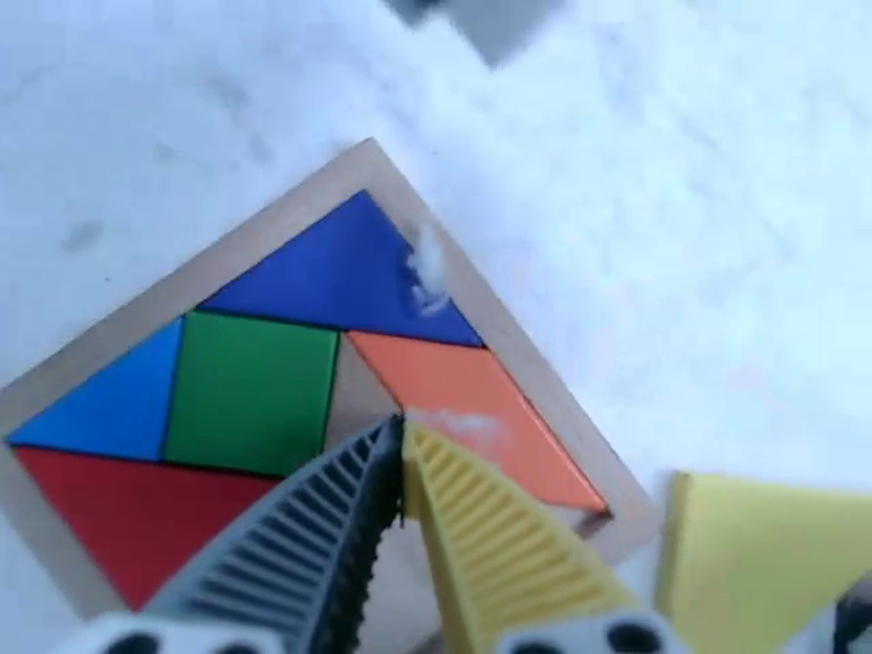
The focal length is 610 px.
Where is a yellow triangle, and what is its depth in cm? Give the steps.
Pixel: (756, 559)
Endpoints: (661, 558), (855, 582)
Apparent span = sqrt((855 - 661)**2 + (582 - 558)**2) = 195 px
Actual span ~ 5.2 cm
Depth = focal length * actual span / apparent span = 610 * 5.2 / 195 = 16.3 cm
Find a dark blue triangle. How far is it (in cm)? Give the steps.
Pixel: (348, 279)
Endpoints: (340, 328), (357, 192)
Apparent span = sqrt((357 - 340)**2 + (328 - 192)**2) = 137 px
Actual span ~ 3.4 cm
Depth = focal length * actual span / apparent span = 610 * 3.4 / 137 = 15.1 cm
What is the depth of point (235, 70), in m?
0.16
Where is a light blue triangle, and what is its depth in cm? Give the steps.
Pixel: (116, 401)
Endpoints: (94, 376), (151, 459)
Apparent span = sqrt((151 - 94)**2 + (459 - 376)**2) = 101 px
Actual span ~ 2.4 cm
Depth = focal length * actual span / apparent span = 610 * 2.4 / 101 = 14.5 cm
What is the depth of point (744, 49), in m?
0.17
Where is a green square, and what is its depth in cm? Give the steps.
Pixel: (252, 395)
Endpoints: (174, 384), (329, 408)
Apparent span = sqrt((329 - 174)**2 + (408 - 384)**2) = 157 px
Actual span ~ 3.7 cm
Depth = focal length * actual span / apparent span = 610 * 3.7 / 157 = 14.4 cm
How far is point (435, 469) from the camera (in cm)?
11.1
